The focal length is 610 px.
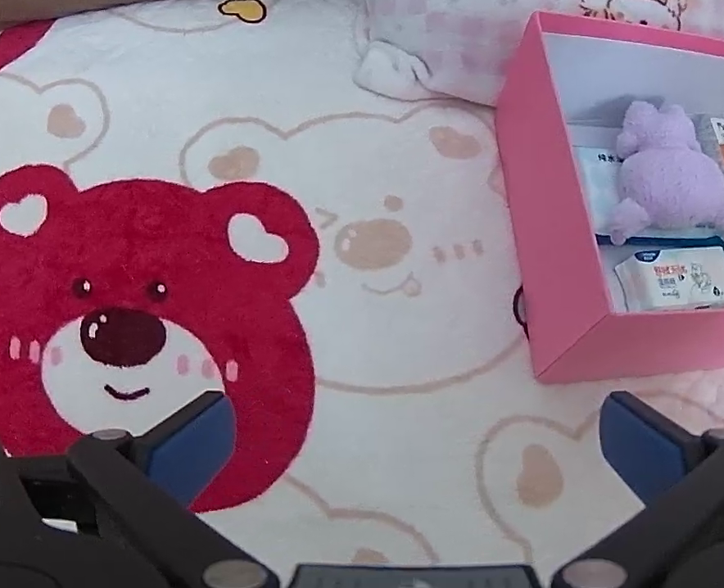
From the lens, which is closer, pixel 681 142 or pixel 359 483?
pixel 359 483

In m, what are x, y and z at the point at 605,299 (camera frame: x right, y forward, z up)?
(0.108, 0.258, -0.003)

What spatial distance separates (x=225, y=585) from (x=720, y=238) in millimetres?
425

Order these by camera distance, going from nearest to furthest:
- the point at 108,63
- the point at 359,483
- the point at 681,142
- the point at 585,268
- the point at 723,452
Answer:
the point at 723,452 → the point at 585,268 → the point at 359,483 → the point at 681,142 → the point at 108,63

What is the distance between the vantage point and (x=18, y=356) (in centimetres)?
33.4

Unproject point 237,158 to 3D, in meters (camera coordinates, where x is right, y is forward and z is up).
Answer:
(-0.086, 0.405, 0.091)

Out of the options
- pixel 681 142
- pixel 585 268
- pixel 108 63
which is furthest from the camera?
pixel 108 63

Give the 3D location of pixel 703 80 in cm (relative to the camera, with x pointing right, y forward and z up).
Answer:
(25.2, 38.4, 15.7)

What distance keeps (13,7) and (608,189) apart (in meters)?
0.494

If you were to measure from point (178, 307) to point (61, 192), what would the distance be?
125mm

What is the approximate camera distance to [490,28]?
38.9 cm

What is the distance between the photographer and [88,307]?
1.159 ft

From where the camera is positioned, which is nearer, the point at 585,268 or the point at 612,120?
the point at 585,268

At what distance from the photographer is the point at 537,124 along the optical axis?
0.340 meters

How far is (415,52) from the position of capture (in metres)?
0.416

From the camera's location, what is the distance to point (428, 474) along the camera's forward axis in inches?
12.94

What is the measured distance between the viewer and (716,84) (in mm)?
386

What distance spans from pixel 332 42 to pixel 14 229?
275 mm

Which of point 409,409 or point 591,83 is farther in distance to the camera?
point 591,83

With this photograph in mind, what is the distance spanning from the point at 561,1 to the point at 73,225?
14.52 inches

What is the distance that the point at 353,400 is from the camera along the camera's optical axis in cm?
34.6

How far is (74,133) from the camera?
40.2 cm

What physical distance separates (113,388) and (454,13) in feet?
1.074
